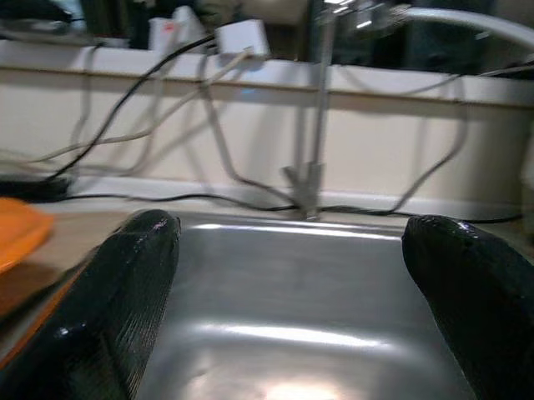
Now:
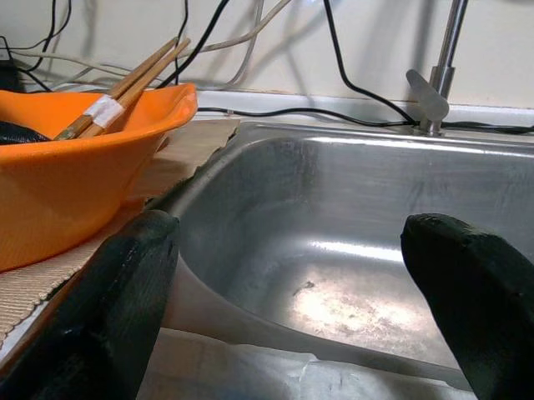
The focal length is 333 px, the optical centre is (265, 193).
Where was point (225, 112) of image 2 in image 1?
[125, 198]
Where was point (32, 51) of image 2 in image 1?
out of view
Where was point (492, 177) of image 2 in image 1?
[360, 256]
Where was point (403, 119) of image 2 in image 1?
[291, 204]
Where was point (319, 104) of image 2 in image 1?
[216, 190]
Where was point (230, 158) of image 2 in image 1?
hidden
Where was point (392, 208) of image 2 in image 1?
[281, 288]
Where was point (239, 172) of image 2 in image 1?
hidden
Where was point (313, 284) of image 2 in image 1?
[204, 371]
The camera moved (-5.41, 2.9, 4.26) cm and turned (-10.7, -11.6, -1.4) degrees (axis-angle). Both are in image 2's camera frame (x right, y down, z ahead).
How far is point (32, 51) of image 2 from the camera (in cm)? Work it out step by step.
Match in image 1: out of view, so can't triangulate
Depth ≈ 58.7 cm
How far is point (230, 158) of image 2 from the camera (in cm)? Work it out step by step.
Match in image 1: hidden, so can't triangulate
Depth ≈ 35.8 cm
